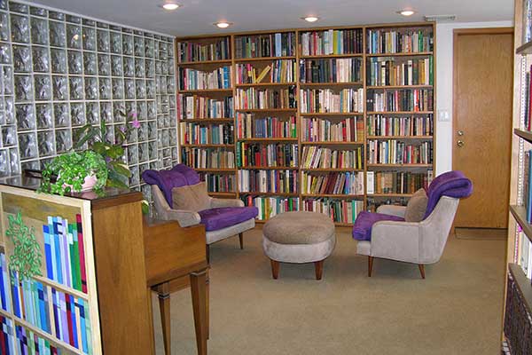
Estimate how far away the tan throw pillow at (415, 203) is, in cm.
476.2
